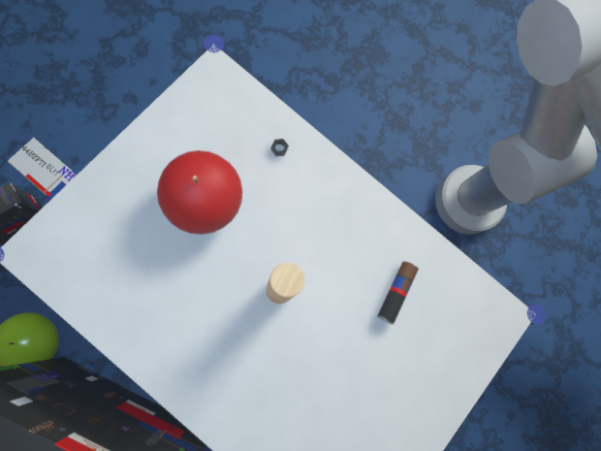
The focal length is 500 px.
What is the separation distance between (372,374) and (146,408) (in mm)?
332

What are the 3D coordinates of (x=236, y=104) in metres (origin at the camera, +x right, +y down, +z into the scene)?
(-0.055, -0.103, 0.422)

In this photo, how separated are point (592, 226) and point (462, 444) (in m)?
0.383

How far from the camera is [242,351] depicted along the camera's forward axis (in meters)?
0.383

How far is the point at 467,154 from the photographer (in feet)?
2.476

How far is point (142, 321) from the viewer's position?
0.380m

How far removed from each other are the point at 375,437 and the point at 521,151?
0.321 metres

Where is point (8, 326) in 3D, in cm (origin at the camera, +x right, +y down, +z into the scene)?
(-34.1, 11.8, 58.8)

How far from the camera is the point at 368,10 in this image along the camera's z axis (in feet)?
2.585

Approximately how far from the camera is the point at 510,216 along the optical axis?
74.1cm

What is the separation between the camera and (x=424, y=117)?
76.0 centimetres

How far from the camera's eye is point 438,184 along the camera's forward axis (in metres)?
0.740

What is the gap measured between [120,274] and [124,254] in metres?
0.016

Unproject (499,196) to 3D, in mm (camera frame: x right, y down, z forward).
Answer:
(246, -36, 608)

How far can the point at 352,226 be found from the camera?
411mm

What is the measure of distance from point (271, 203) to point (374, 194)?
0.087 meters

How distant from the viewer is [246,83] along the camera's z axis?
42.7 centimetres
